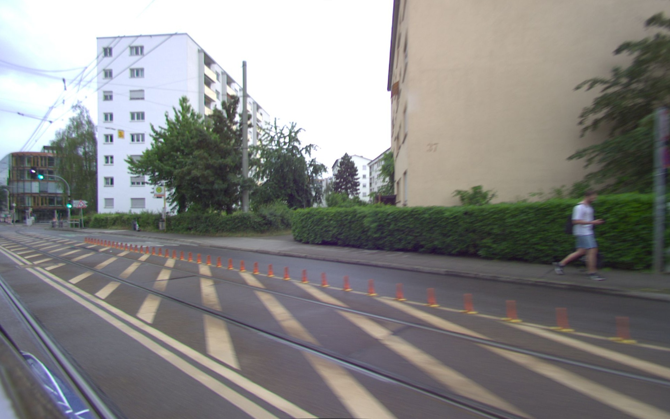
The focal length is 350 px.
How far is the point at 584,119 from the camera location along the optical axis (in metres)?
11.5

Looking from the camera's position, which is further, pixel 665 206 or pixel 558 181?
pixel 558 181

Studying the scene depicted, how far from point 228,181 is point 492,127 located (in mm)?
15699

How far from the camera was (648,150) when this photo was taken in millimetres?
10509

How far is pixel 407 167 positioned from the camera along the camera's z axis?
1379cm

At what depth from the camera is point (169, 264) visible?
417 inches

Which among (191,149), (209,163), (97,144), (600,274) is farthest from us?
(97,144)

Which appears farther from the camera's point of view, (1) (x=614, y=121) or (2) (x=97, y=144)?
(2) (x=97, y=144)

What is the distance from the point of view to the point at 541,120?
12.5m

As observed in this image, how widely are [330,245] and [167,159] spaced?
18.2 meters

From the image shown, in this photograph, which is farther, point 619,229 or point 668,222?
point 619,229

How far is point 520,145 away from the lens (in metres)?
12.6

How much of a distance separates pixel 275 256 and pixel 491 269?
304 inches

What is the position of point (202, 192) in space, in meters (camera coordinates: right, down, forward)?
(-8.20, -0.98, 22.35)

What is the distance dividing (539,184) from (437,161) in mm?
3641

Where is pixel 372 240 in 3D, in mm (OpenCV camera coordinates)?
(1585, 1164, 13034)

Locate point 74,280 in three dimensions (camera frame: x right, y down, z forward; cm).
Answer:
(-588, 161, 802)

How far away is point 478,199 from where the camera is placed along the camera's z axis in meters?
12.0

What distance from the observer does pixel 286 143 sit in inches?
1408

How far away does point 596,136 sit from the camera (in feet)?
40.1

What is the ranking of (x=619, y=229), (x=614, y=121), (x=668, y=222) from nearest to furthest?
1. (x=668, y=222)
2. (x=619, y=229)
3. (x=614, y=121)

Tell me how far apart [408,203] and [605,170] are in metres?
6.12

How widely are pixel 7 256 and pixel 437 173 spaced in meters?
16.8
